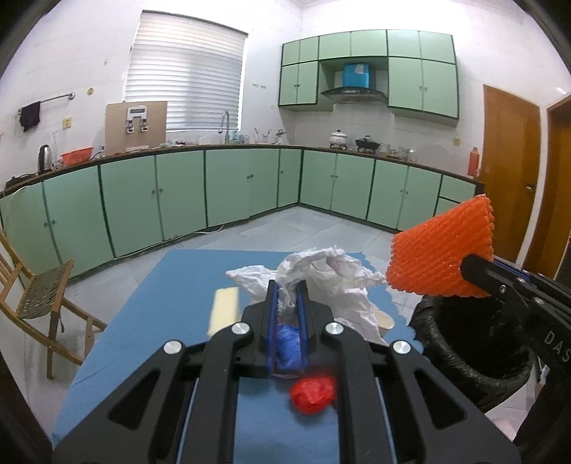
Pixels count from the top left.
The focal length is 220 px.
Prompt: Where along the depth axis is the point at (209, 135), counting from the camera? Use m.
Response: 1.80 m

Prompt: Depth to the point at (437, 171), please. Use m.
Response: 1.68 m

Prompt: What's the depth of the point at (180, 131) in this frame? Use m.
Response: 1.83 m

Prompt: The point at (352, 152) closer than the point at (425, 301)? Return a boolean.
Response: False

